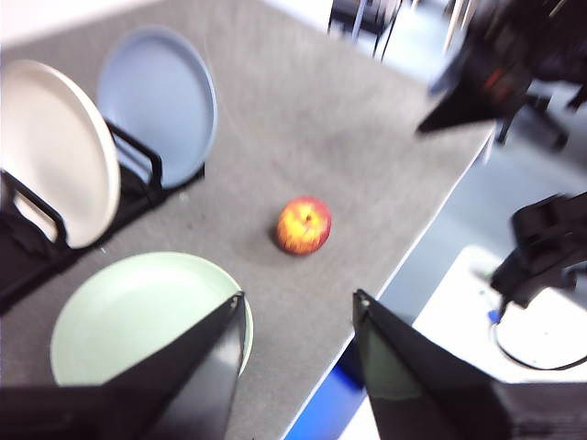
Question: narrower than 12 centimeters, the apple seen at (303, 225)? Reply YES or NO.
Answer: YES.

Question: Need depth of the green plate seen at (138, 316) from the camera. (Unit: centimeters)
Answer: 46.8 centimeters.

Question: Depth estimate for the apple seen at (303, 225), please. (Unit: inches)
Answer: 20.4 inches.

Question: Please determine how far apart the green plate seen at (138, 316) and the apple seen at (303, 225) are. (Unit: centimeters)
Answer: 21.8 centimeters.

